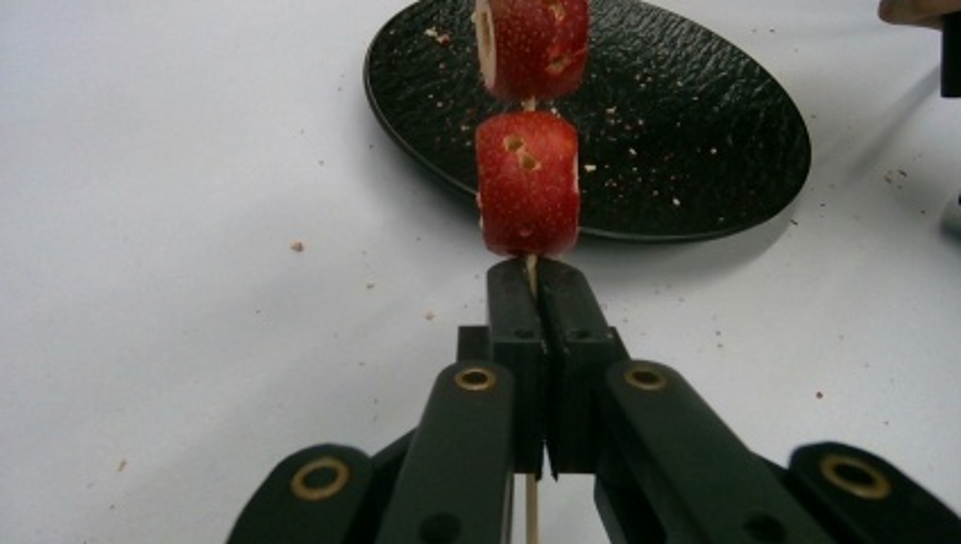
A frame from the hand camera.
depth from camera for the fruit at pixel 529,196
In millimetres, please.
86 millimetres
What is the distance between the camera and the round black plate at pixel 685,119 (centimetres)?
24.4 centimetres
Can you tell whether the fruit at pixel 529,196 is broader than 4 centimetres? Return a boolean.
false
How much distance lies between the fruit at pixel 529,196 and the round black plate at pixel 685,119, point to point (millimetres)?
194 millimetres
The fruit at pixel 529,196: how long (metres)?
0.026 metres
